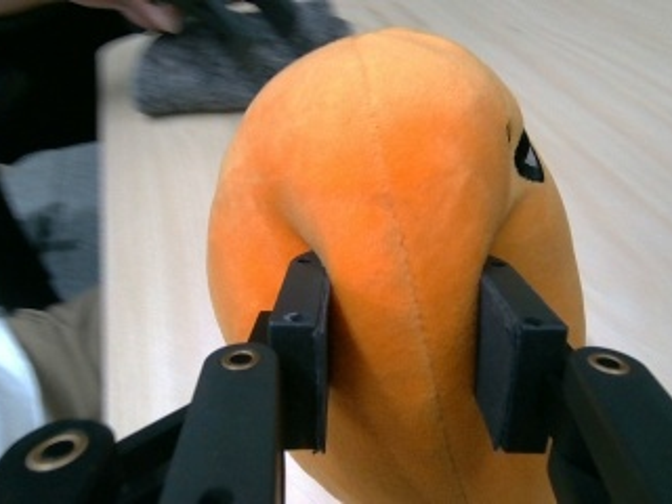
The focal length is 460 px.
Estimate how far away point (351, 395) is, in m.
0.089
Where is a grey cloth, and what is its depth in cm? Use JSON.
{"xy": [200, 76], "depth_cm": 34.3}
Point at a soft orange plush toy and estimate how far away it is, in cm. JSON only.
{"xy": [370, 177], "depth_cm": 8.3}
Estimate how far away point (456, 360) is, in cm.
8.4
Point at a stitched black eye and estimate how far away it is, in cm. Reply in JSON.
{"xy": [528, 162], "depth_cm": 9.9}
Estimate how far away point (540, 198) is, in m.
0.103
